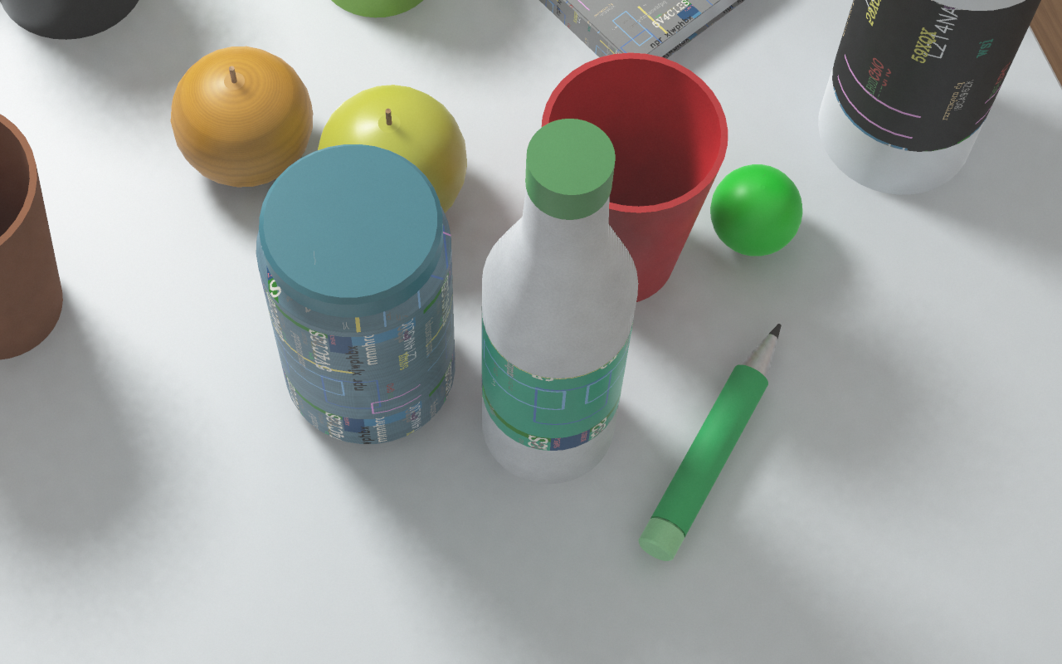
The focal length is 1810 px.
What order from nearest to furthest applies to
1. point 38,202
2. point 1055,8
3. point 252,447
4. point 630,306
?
point 630,306 → point 38,202 → point 252,447 → point 1055,8

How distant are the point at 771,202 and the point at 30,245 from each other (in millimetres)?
326

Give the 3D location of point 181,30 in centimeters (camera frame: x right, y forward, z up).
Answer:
(-17.5, 90.5, 15.1)

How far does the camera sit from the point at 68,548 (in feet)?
2.583

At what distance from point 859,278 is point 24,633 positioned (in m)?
0.410

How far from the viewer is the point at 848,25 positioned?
81.7 centimetres

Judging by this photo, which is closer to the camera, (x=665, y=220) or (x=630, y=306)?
(x=630, y=306)

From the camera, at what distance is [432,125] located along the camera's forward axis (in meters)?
0.815

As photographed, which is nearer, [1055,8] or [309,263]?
[309,263]

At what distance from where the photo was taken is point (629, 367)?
32.72 inches

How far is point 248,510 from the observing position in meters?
0.797

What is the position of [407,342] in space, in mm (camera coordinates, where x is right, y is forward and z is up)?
(-49, 725, -4)

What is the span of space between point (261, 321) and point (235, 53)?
4.87 inches

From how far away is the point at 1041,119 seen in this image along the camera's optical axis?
2.936ft

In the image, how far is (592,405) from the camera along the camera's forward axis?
0.736 meters

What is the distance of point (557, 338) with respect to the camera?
0.675m

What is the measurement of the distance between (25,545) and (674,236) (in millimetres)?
312
